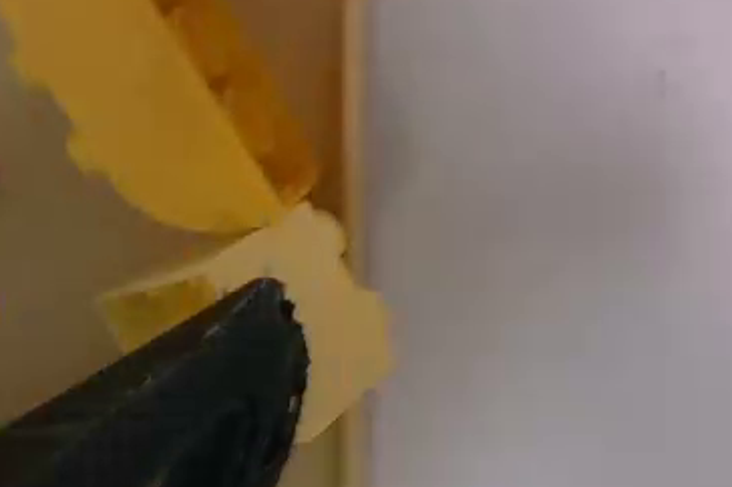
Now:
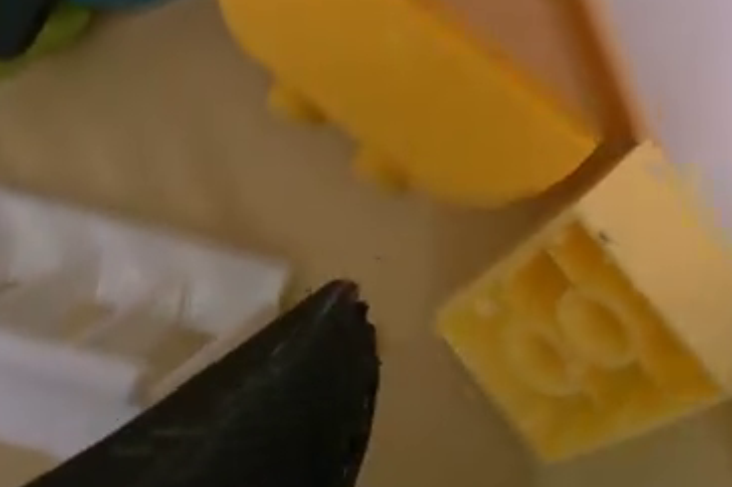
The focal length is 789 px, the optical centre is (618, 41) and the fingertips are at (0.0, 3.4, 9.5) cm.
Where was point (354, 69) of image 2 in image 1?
[93, 71]
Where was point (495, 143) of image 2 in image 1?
[195, 180]
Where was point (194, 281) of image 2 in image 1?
out of view
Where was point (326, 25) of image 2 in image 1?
[82, 23]
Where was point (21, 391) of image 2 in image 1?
out of view
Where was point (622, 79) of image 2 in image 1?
[346, 147]
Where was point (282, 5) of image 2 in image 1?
out of view
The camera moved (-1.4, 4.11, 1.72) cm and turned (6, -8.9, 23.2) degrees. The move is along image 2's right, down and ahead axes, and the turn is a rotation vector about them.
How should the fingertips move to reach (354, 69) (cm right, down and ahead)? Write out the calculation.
Match in image 1: (93, 71)
Lens distortion: small
Corrected for the turn = (93, 71) rotated by (-6, 8.9, -23.2) degrees = (308, 316)
Shift in y = 316 - 69 = 247 px
Pixels from centre = 316 - 41 = 275 px
Depth = (focal length * move down - pixels from centre * move ahead) / shift = (789 * 4.11 - 275 * 1.72) / 247 = (3242.79 - 473) / 247 = 2769.79 / 247 = 11.2 cm
Right of the camera = (x - centre x) * depth / focal length = (354 - 618) * 11.2 / 789 = -3.7 cm
Down from the camera = (y - centre y) * depth / focal length = (69 - 41) * 11.2 / 789 = 0.4 cm
From the fingertips = (right, down, depth) - fingertips = (-3.7, 0.4, 11.2) - (0.0, 3.4, 9.5) = (-3.7, -3.0, 1.7) cm
Between the fingers? no
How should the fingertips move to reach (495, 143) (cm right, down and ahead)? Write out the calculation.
Match in image 1: (195, 180)
Lens distortion: small
Corrected for the turn = (195, 180) rotated by (-6, 8.9, -23.2) degrees = (428, 383)
Shift in y = 383 - 143 = 240 px
Pixels from centre = 383 - 41 = 342 px
Depth = (focal length * move down - pixels from centre * move ahead) / shift = (789 * 4.11 - 342 * 1.72) / 240 = (3242.79 - 588.24) / 240 = 2654.55 / 240 = 11.1 cm
Right of the camera = (x - centre x) * depth / focal length = (495 - 618) * 11.1 / 789 = -1.7 cm
Down from the camera = (y - centre y) * depth / focal length = (143 - 41) * 11.1 / 789 = 1.4 cm
From the fingertips = (right, down, depth) - fingertips = (-1.7, 1.4, 11.1) - (0.0, 3.4, 9.5) = (-1.7, -2.0, 1.6) cm
Between the fingers? no
